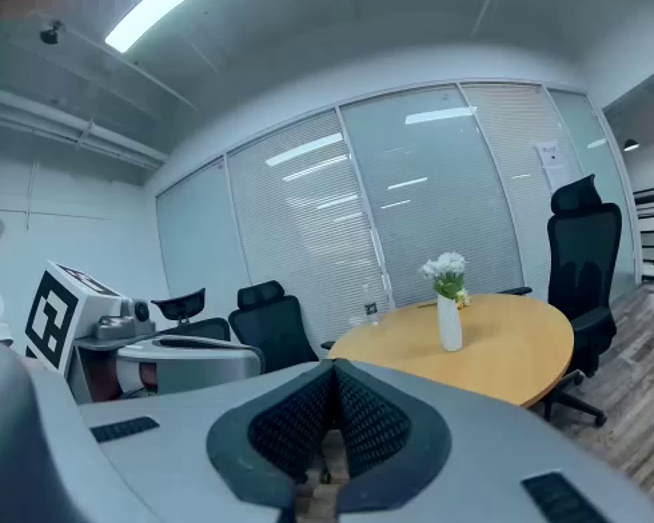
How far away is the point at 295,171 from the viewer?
1.52 meters

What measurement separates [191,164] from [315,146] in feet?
4.31

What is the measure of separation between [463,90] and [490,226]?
1.23 meters

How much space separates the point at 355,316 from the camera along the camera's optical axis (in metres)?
1.48

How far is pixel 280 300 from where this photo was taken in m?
1.48

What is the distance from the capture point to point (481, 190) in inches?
49.19

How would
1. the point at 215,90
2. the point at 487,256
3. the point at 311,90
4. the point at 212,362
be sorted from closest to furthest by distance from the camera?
the point at 212,362
the point at 487,256
the point at 311,90
the point at 215,90

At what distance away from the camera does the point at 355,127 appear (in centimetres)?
141.3

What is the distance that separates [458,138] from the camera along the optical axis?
1.26 metres

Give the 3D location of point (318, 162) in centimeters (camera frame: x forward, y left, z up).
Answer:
(147.7, 7.1, 77.7)

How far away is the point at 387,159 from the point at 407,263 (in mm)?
795

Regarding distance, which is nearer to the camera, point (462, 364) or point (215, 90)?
point (462, 364)

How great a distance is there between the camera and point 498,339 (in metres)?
0.53

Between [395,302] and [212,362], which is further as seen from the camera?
[395,302]

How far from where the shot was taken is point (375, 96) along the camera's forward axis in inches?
53.43

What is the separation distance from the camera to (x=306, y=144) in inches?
58.65

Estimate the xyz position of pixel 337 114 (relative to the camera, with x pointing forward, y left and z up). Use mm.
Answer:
(1423, -75, 1203)

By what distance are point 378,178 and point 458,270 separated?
1.08 m

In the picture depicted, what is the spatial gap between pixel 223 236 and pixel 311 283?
0.89 m

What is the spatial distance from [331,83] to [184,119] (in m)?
1.68

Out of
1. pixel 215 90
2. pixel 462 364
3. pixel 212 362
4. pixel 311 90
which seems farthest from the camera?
pixel 215 90

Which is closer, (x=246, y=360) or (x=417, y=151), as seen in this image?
(x=246, y=360)

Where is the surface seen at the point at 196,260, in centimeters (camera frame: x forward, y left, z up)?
(173.8, 123.8, 0.4)
